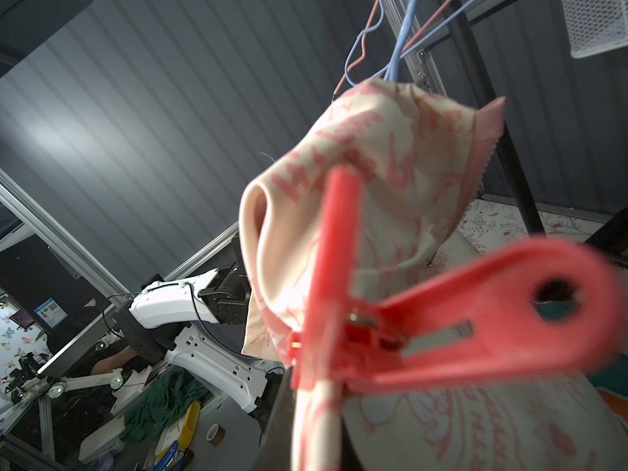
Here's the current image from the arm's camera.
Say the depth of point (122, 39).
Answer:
about 0.582 metres
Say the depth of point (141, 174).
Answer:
about 0.665 metres
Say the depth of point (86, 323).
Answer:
about 0.783 metres
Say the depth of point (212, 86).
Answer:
about 0.646 metres
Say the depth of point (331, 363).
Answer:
about 0.075 metres
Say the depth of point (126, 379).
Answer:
about 1.190 metres
